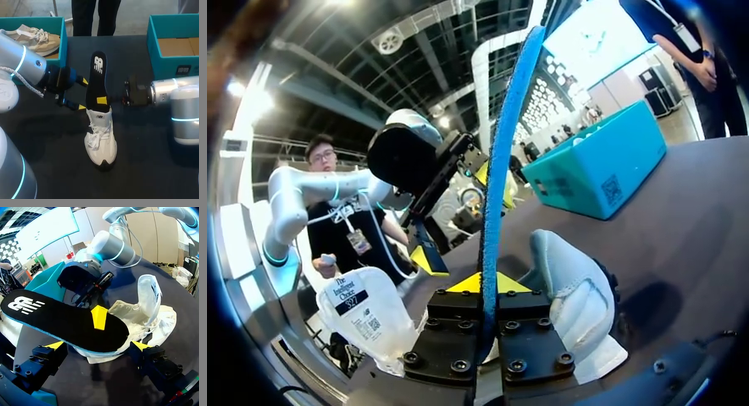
(1) Is the point at <537, 90> or the point at <570, 337> the nearer one?
(A) the point at <570, 337>
(B) the point at <537, 90>
Solution: A
(2) Is the insole at pixel <499, 195> or the point at <353, 227> the nearer one?
(A) the insole at pixel <499, 195>
(B) the point at <353, 227>
Solution: A
(3) Is the shoe at pixel <571, 296> or the point at <507, 64> the nearer one?
(A) the point at <507, 64>
(B) the shoe at pixel <571, 296>
Solution: B
(4) Is the point at <455, 307> or the point at <366, 307> the nearer one?
(A) the point at <366, 307>
(B) the point at <455, 307>
Solution: B
